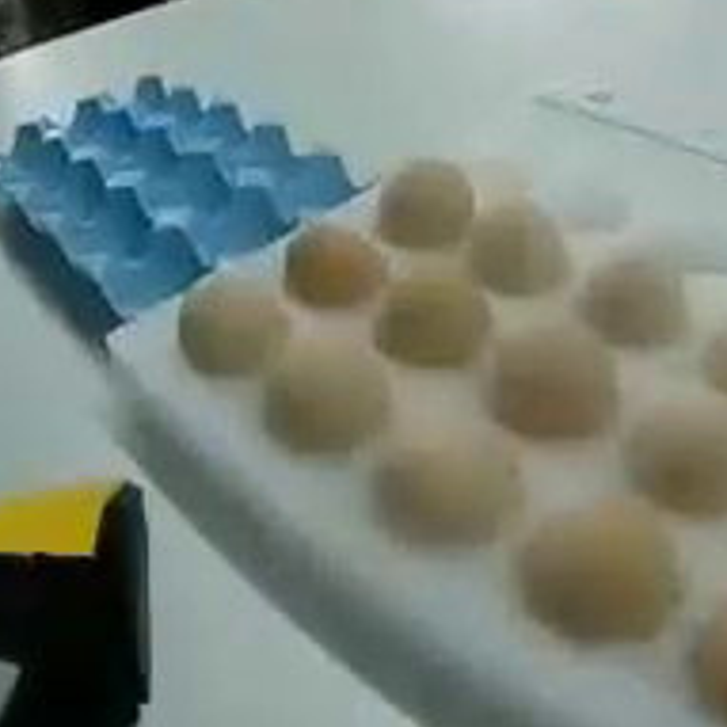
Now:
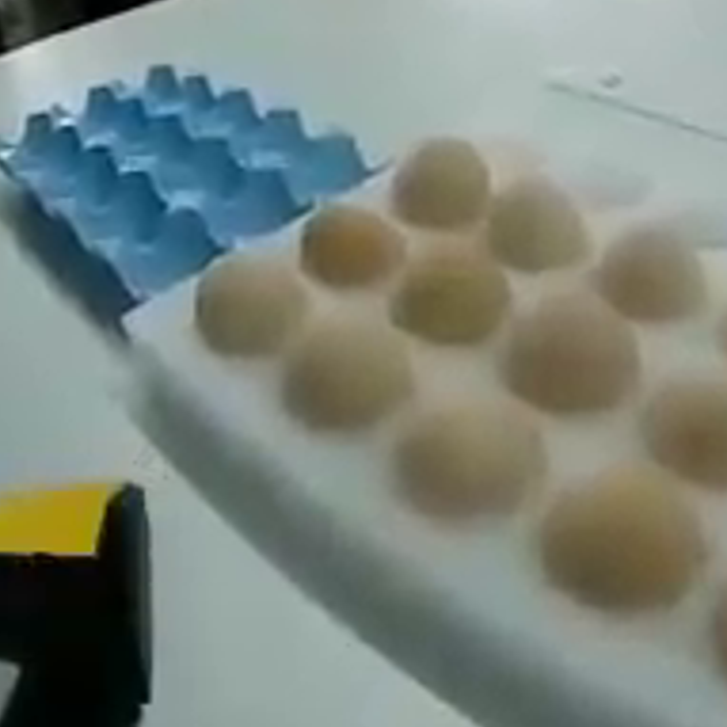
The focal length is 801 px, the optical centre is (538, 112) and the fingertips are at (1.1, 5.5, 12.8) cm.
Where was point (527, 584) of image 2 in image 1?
[503, 614]
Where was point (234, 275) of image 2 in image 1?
[217, 296]
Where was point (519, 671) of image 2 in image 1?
[495, 701]
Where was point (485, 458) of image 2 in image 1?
[463, 485]
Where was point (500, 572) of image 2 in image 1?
[477, 602]
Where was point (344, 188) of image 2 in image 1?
[330, 205]
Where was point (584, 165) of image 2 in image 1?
[569, 186]
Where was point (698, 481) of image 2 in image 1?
[677, 512]
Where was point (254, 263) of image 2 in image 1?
[237, 284]
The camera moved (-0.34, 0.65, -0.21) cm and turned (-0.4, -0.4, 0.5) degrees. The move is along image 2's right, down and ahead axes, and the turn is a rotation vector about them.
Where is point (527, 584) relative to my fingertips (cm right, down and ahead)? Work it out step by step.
Same point in image 1: (503, 614)
Lens distortion: too large to triangulate
Depth: about 17.5 cm
Right of the camera: about -0.3 cm
Down from the camera: about 11.8 cm
Offset = (right, down, depth) - fingertips = (-0.3, 11.8, 17.5) - (1.1, 5.5, 12.8) = (-1.4, 6.3, 4.7) cm
Between the fingers? no
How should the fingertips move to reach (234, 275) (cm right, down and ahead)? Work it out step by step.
Same point in image 1: (217, 296)
Lens distortion: too large to triangulate
Depth: about 26.7 cm
Right of the camera: about -10.9 cm
Down from the camera: about 5.8 cm
Offset = (right, down, depth) - fingertips = (-10.9, 5.8, 26.7) - (1.1, 5.5, 12.8) = (-12.0, 0.3, 13.9) cm
Between the fingers? no
